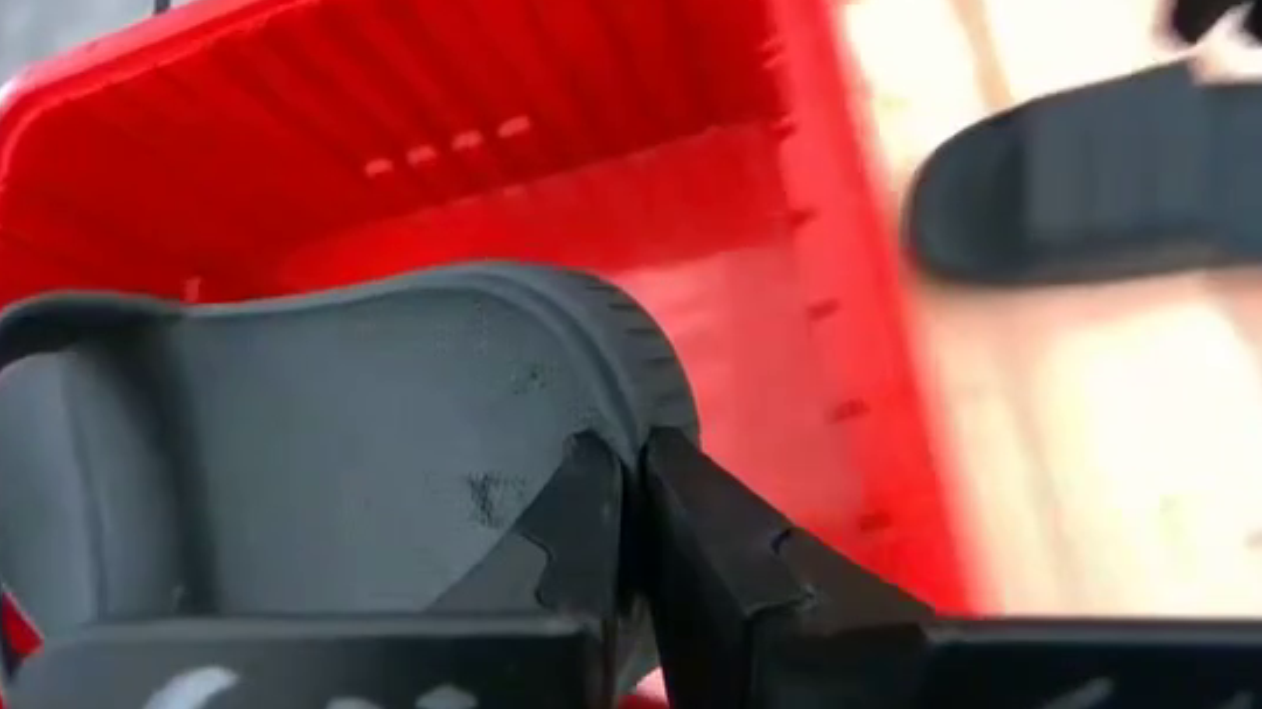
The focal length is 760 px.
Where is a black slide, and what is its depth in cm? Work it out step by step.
Location: (1134, 178)
Edge pixels: (1098, 85), (1119, 277)
Size in the image = √((1119 − 1098)² + (277 − 85)²) = 193 px
True size ≈ 8.9 cm
Distance = focal length × true size / size in the image = 760 × 8.9 / 193 = 35.0 cm
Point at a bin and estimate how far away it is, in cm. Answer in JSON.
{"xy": [507, 85], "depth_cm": 41.5}
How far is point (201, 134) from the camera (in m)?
0.43
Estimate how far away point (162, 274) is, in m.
0.49
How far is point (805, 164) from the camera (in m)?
0.24
